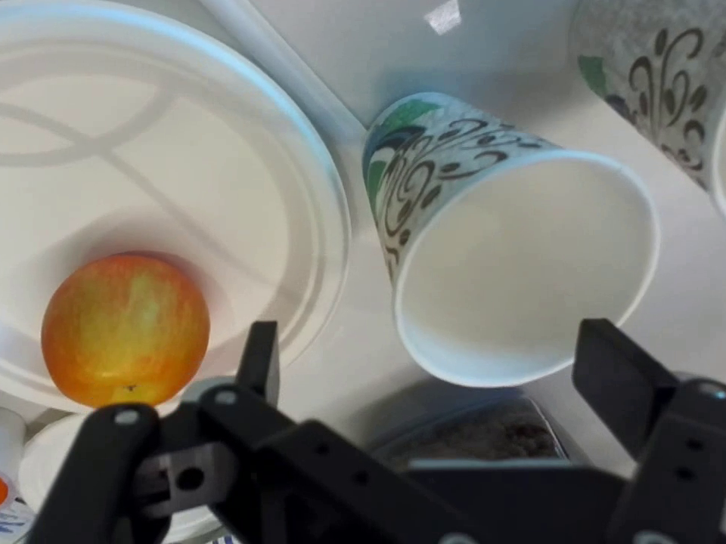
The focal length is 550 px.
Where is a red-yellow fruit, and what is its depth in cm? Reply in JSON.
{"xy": [130, 329], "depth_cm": 24.4}
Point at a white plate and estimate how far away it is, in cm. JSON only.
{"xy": [218, 150], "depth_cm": 25.3}
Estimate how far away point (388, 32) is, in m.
0.233
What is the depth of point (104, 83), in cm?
23.0
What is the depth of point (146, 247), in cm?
28.0
